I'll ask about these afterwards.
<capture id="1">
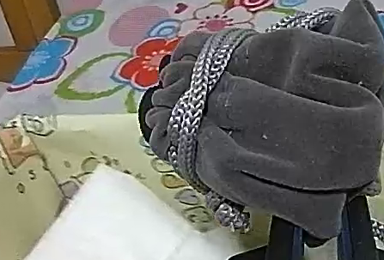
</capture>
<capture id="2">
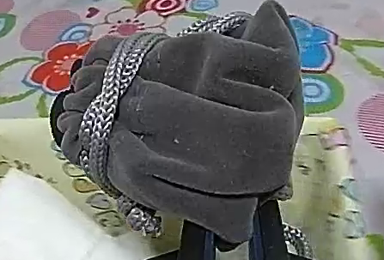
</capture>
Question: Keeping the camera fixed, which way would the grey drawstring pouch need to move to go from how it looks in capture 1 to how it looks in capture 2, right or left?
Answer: left

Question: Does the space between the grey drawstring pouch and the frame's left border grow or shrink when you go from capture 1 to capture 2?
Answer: shrink

